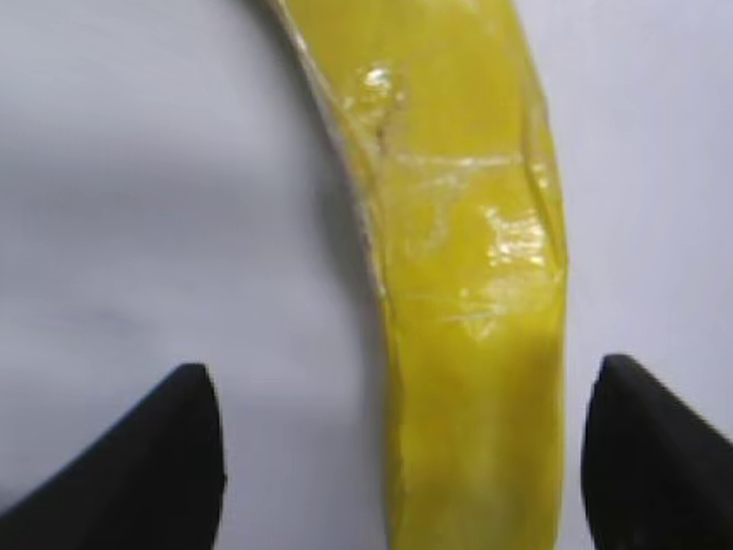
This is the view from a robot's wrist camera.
**Question:** Could you check if pixel (52, 304) is closer to the camera than 30 centimeters? Return a boolean.
**Answer:** true

**Question:** So how far away from us is the banana at (456, 221) in this picture? [cm]
**Answer:** Close to 11.9 centimeters.

**Question:** In three-dimensional space, how far apart are pixel (257, 105) and pixel (165, 480)? [cm]
**Answer:** My estimate is 6.9 centimeters.

**Question:** In this picture, how far from the camera is pixel (315, 465)? [cm]
**Answer:** Estimated at 15.6 centimeters.

**Question:** For pixel (713, 542) and pixel (257, 105), which is farther from the camera?
**Answer:** My answer is pixel (257, 105).

**Question:** Of pixel (709, 71) and pixel (165, 480), which one is farther from the camera?
**Answer:** That's pixel (709, 71).

